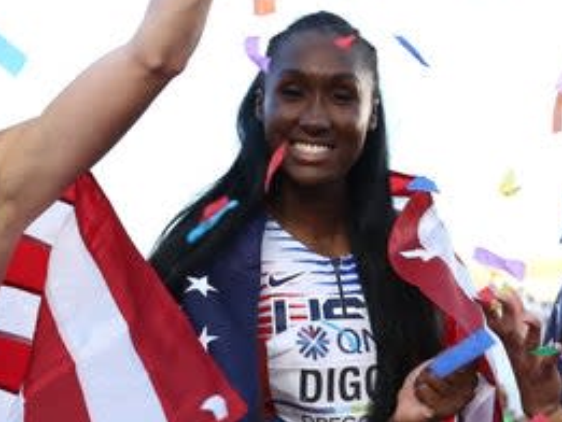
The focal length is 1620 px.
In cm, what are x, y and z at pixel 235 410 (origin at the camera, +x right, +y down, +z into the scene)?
(-10, 44, 364)

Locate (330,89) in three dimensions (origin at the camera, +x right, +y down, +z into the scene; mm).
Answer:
(117, -285, 3843)

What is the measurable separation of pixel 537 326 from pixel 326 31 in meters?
0.86

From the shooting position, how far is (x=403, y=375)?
377 cm

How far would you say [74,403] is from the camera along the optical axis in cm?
388

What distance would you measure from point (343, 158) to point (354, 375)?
52 cm

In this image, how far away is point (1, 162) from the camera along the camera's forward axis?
128 inches

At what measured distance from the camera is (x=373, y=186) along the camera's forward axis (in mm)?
3979

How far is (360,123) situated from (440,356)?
2.13 ft

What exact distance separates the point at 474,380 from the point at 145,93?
3.38 feet

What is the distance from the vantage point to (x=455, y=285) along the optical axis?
3.72 m

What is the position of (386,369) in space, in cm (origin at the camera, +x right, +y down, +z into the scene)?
(24, 36, 374)

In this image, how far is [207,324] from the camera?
380 cm

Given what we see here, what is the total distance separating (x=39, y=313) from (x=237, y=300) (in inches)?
19.8

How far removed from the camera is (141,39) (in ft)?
10.3

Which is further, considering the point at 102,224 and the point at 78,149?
the point at 102,224

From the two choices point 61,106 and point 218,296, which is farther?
point 218,296

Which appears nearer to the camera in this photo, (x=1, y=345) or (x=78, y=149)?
(x=78, y=149)

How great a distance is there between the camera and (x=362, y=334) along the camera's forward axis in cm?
376

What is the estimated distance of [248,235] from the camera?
3864 mm

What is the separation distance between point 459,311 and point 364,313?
0.77ft
